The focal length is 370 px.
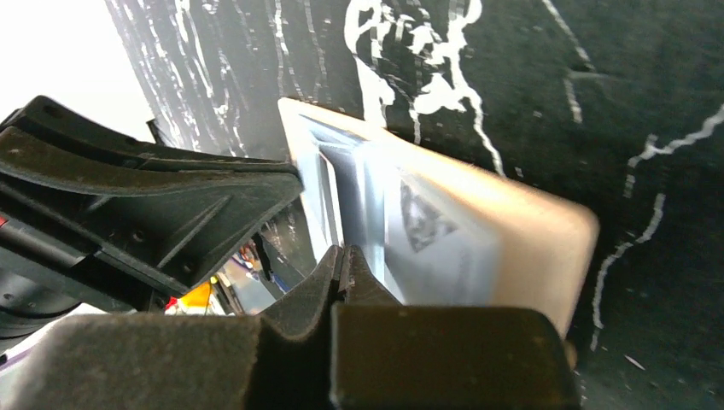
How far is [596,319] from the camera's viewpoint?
0.101 m

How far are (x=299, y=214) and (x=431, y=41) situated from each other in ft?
0.562

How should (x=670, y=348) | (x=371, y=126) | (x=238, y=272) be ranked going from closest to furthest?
(x=670, y=348) → (x=371, y=126) → (x=238, y=272)

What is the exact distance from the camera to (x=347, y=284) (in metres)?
0.099

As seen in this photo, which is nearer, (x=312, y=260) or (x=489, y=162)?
(x=489, y=162)

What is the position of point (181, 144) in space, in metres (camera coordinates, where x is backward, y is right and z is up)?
(-0.512, -0.252, 0.089)

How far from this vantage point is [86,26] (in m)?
0.522

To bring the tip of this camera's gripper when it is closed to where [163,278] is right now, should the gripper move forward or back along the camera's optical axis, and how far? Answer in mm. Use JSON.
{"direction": "forward", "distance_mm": 29}

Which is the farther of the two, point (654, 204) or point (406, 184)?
point (406, 184)

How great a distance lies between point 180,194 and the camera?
0.559ft

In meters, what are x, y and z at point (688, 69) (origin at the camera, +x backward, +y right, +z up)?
(-0.063, 0.056, 0.024)

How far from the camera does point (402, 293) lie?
161 millimetres

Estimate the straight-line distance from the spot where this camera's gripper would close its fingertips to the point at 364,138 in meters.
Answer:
0.046

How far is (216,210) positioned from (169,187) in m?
0.025

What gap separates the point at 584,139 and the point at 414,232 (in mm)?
66

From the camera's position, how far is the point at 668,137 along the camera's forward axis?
2.73 inches

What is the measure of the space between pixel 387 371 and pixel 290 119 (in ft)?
0.569

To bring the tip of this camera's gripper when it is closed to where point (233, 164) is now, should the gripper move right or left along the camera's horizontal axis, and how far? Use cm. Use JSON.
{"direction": "left", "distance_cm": 5.7}

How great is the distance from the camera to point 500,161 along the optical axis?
0.337ft

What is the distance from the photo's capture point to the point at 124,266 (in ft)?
0.547

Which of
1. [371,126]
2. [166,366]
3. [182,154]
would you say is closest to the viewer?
[166,366]

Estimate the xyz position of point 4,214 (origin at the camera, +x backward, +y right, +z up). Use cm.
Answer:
(-13.4, -13.1, -0.2)

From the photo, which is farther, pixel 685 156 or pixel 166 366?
pixel 685 156

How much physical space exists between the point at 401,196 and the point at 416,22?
5.7 cm

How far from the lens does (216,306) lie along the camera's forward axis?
1.011 meters

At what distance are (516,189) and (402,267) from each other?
0.065 m

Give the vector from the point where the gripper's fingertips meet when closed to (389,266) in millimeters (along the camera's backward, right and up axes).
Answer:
(-11, 20, -8)
